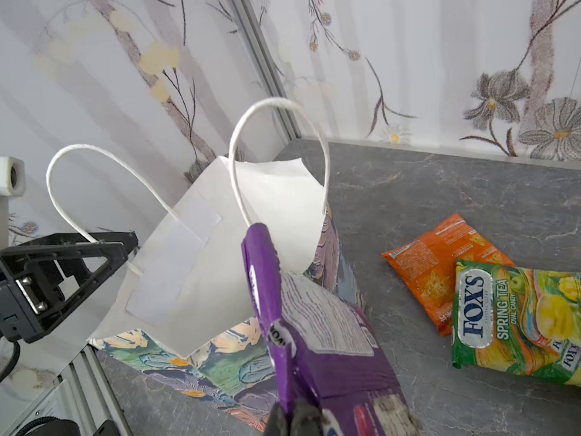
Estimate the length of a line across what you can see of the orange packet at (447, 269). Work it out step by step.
Actual size: about 12.2 cm
Opposite edges: (413, 295), (487, 240)
Apparent size = sqrt((487 - 413)^2 + (295 - 240)^2) = 92 px
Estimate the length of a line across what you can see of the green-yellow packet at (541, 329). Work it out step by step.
Actual size: about 11.8 cm
Opposite edges: (537, 377), (548, 271)
Apparent size = sqrt((548 - 537)^2 + (377 - 271)^2) = 107 px
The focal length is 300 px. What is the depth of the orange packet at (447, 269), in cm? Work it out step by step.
Depth = focal length * actual size / apparent size = 300 * 12.2 / 92 = 39.8 cm
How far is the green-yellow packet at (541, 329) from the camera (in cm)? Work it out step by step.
Depth = focal length * actual size / apparent size = 300 * 11.8 / 107 = 33.1 cm
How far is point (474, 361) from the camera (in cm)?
32.8
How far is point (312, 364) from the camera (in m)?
0.09
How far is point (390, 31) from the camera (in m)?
0.53
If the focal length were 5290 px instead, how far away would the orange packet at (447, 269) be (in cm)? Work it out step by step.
Depth = focal length * actual size / apparent size = 5290 * 12.2 / 92 = 701.5 cm
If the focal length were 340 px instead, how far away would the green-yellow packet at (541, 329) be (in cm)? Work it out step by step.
Depth = focal length * actual size / apparent size = 340 * 11.8 / 107 = 37.5 cm
